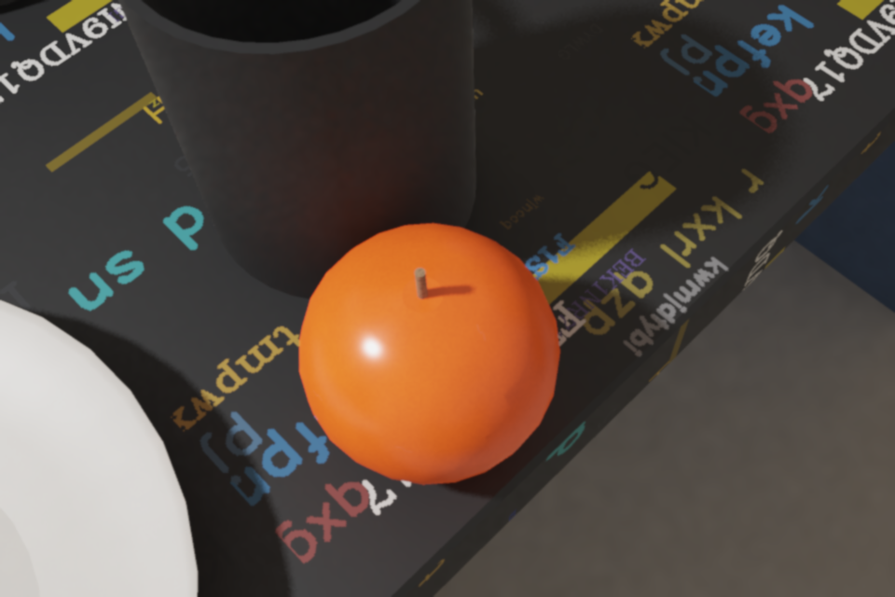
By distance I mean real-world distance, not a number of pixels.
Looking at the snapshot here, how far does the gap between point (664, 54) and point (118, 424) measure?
0.213m

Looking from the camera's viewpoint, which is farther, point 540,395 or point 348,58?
point 540,395

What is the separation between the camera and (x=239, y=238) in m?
0.296

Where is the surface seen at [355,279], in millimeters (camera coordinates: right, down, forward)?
(-22, -5, 248)

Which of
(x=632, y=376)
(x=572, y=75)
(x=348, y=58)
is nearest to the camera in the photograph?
(x=348, y=58)

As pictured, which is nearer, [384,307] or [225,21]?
[384,307]

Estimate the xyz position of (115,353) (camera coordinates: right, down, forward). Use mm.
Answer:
(-97, 16, 305)

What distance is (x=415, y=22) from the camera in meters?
0.227

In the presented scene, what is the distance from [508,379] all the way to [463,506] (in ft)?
0.176

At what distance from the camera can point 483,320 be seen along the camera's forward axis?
240mm

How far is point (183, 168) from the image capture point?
0.337 meters

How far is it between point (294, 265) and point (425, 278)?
7.3 cm

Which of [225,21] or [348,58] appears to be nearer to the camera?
[348,58]

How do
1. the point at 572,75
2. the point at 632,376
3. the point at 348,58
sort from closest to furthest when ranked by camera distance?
the point at 348,58
the point at 632,376
the point at 572,75

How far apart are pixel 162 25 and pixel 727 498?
90.0 cm

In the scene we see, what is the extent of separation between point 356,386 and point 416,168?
0.206 ft

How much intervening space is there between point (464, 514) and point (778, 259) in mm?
947

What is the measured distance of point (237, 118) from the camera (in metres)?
0.239

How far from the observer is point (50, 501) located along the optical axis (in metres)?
0.275

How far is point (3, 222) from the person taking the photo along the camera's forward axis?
329mm

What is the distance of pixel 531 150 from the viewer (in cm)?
33.5

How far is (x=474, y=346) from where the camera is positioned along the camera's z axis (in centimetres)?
23.7

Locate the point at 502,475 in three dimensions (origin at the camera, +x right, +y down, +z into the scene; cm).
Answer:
(1.5, 4.8, 28.3)
